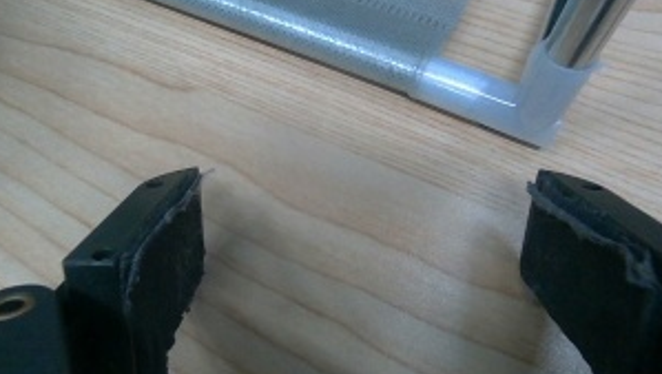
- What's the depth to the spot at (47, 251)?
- Around 10.6cm
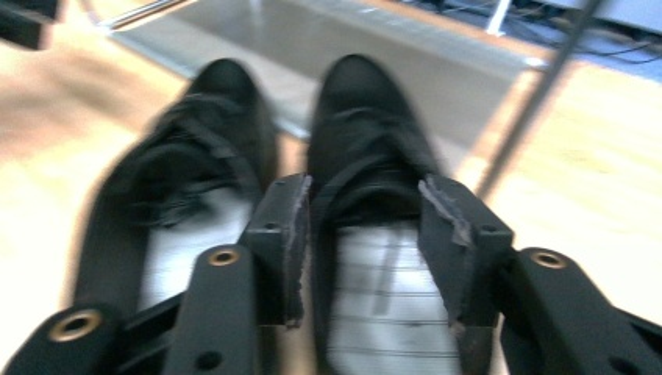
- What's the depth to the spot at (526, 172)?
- Around 29.2cm
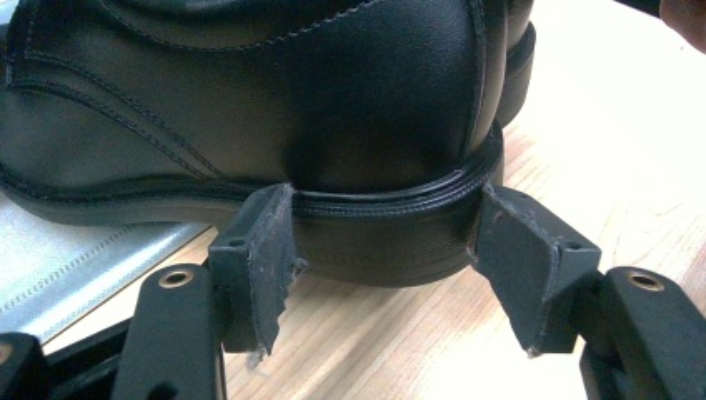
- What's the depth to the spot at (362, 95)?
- Around 9.5cm
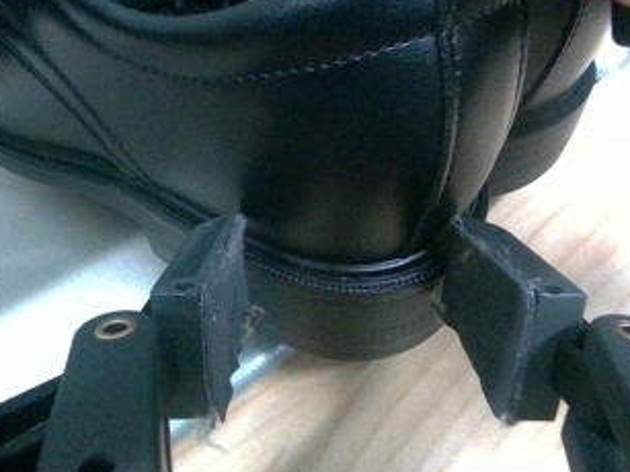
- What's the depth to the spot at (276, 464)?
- Around 13.6cm
